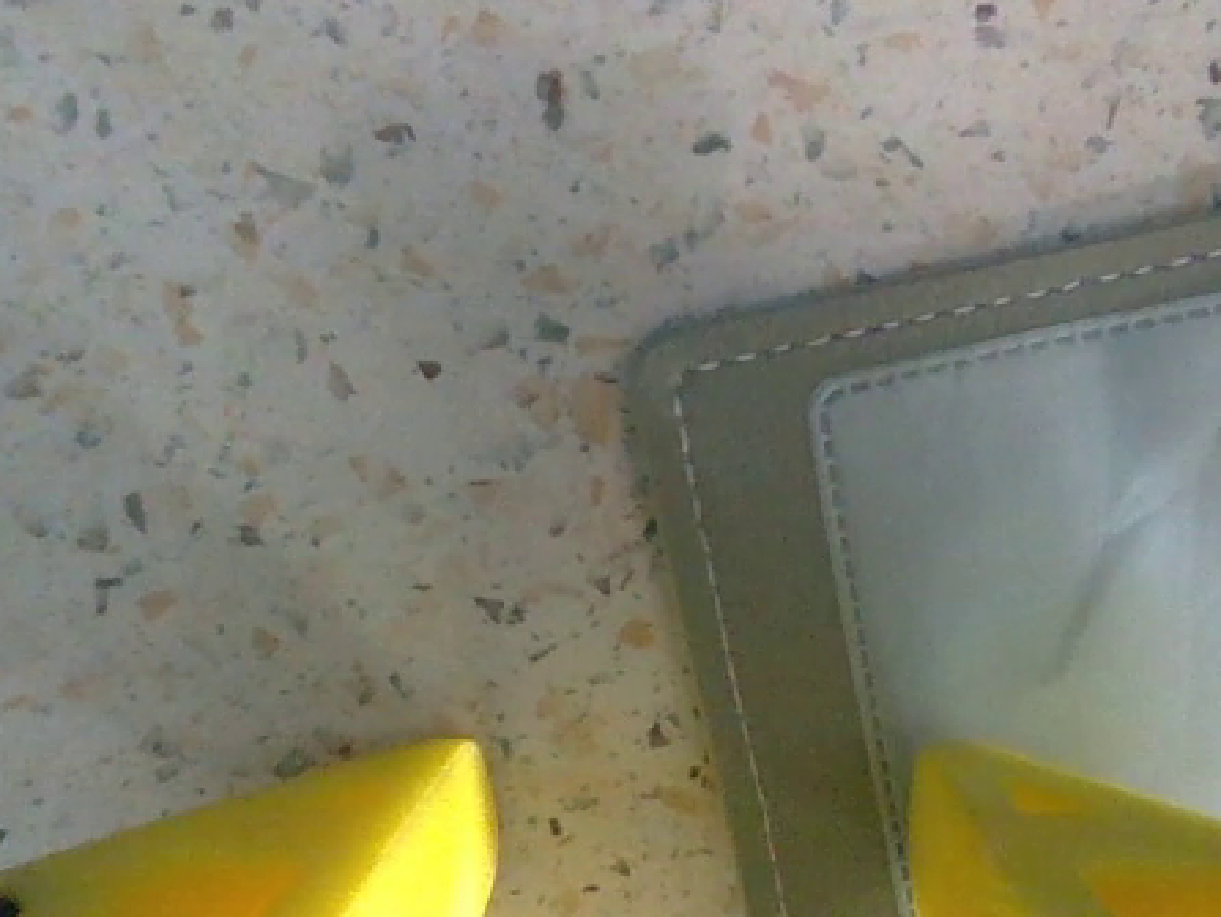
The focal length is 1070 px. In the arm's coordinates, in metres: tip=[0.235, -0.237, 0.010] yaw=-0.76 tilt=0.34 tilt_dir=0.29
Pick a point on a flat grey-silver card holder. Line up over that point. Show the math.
Flat grey-silver card holder: at (748, 570)
Where the gripper would land: (690, 784)
Error right in the image ≈ 0.005 m
Error up in the image ≈ 0.020 m
Image right, in the arm's axes = (cos(yaw), sin(yaw)) = (cos(-0.76), sin(-0.76)) = (0.725, -0.689)
Image up, in the arm's axes = (-sin(yaw), cos(yaw)) = (0.689, 0.725)
Move = error right × image right + error up × image up = 0.005 × (0.725, -0.689) + 0.020 × (0.689, 0.725) = (0.017, 0.011) m
New position = tip + move = (0.235, -0.237) + (0.017, 0.011) = (0.252, -0.226) m
Length of the move = √(0.017² + 0.011²) = 0.02025 m
Already lined up (within 0.02 m)? 0.02025 ≥ 0.02, so no
